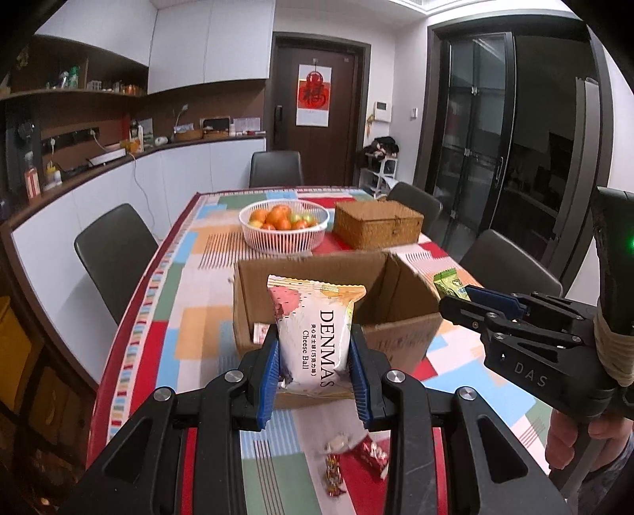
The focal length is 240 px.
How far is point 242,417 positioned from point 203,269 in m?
0.546

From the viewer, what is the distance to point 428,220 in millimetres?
838

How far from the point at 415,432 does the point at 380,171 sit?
235.0 centimetres

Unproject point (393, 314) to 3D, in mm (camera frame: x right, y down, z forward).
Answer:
(127, 72, 374)

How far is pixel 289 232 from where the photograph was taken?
581mm

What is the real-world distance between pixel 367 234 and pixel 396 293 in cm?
31.3

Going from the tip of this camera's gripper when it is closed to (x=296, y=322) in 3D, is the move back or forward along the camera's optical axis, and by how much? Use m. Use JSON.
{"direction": "back", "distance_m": 0.025}

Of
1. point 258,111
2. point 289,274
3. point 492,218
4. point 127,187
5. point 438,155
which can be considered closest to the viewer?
point 289,274

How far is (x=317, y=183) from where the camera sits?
255.7 cm

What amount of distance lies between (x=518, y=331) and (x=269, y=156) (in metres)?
1.823

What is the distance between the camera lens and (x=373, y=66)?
1759 mm

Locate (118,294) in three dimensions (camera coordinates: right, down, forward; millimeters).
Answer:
(-649, 82, 612)

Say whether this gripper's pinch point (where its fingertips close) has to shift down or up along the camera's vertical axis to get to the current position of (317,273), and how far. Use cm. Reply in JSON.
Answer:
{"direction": "up", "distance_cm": 2.9}

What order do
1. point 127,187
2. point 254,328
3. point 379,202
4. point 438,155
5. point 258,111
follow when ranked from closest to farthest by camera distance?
point 254,328
point 379,202
point 127,187
point 438,155
point 258,111

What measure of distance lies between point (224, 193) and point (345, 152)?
175.8cm

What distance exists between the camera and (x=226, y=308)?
0.451 m

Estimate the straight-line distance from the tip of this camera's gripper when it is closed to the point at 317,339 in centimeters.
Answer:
2.9

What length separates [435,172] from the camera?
177.6cm

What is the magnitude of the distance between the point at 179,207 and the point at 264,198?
1.270 m

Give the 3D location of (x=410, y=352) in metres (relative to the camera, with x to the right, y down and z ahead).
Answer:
(0.118, 0.102, 0.270)

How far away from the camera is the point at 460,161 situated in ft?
4.845

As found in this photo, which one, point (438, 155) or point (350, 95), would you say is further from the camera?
point (350, 95)

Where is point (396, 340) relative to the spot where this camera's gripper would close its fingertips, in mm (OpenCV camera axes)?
(88, 41, 113)

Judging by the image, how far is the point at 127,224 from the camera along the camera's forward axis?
0.721m

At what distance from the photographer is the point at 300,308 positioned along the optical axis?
109 mm

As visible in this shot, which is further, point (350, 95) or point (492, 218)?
point (350, 95)

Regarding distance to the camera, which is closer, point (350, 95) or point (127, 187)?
point (127, 187)
